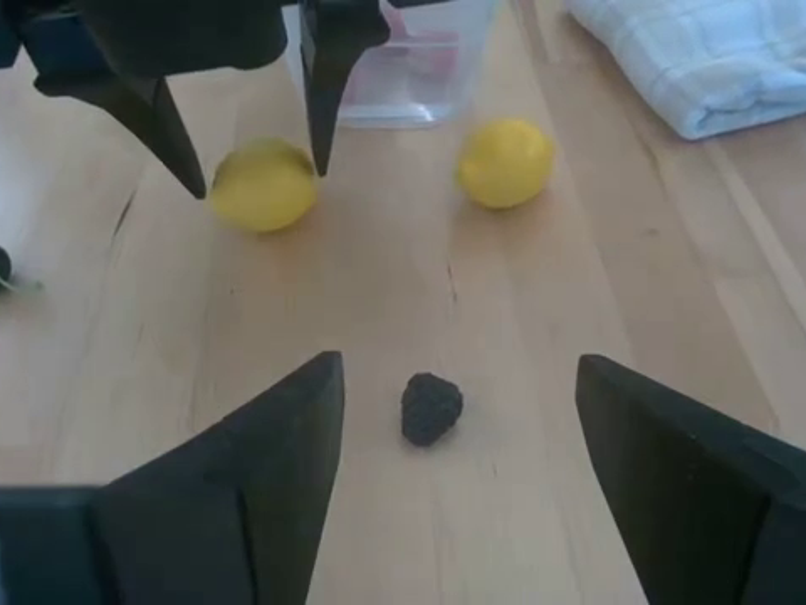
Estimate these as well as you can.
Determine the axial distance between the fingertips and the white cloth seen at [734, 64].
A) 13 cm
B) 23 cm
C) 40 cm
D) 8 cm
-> B) 23 cm
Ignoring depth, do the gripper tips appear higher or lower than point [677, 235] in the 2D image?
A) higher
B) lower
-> B) lower
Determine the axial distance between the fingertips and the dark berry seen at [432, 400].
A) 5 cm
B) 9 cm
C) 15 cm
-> B) 9 cm
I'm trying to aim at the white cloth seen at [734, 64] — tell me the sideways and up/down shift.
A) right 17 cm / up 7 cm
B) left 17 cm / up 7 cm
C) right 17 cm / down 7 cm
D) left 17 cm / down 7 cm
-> A) right 17 cm / up 7 cm
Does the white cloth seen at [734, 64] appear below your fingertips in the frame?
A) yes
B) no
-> B) no
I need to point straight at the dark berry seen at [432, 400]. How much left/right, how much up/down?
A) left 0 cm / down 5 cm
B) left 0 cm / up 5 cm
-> A) left 0 cm / down 5 cm
